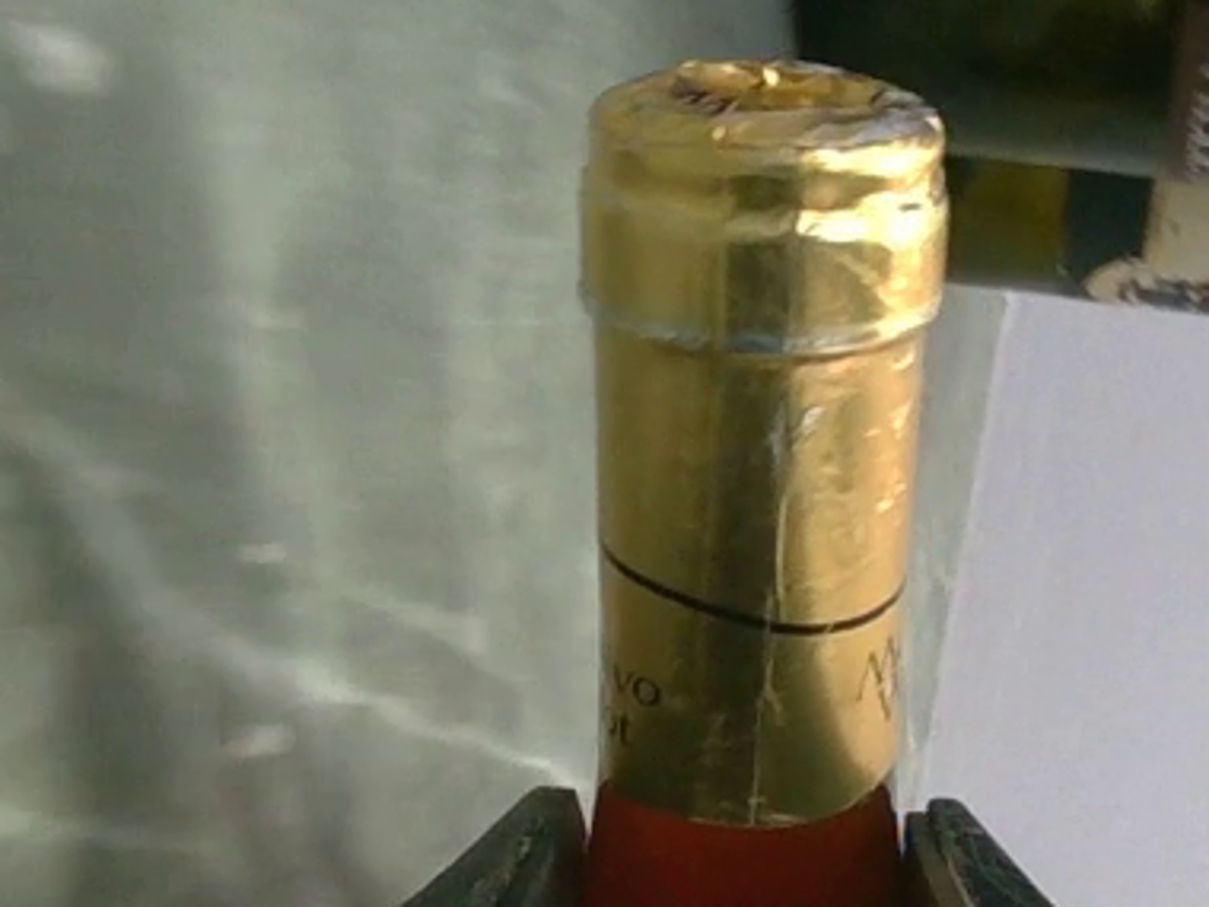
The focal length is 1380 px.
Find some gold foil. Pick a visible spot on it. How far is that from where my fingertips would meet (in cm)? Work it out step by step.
Where the fingertips would meet: at (751, 826), depth ≈ 14.9 cm
Gold foil: at (765, 198), depth ≈ 9.7 cm
Forward = object depth - fingertip depth = 9.7 - 14.9 = -5.2 cm
Right of the fingertips ≈ 0.3 cm
Down from the fingertips ≈ -5.1 cm
Distance = √(forward² + right² + down²) = √((-5.2)² + 0.3² + (-5.1)²) = 7.3 cm
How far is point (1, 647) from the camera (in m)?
0.11
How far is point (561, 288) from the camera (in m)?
0.19
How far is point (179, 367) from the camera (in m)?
0.12
